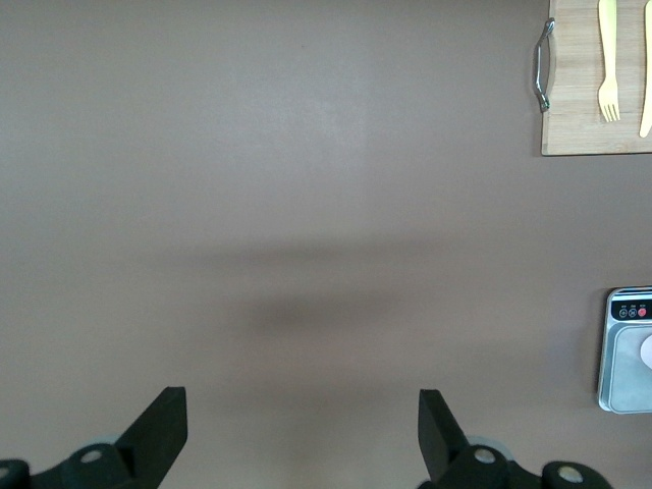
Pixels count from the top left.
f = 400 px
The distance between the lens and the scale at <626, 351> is 23.3 in.
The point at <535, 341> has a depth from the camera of 24.2 in.
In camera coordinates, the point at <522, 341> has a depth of 24.1 in.
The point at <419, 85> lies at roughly 21.2 in from the camera.
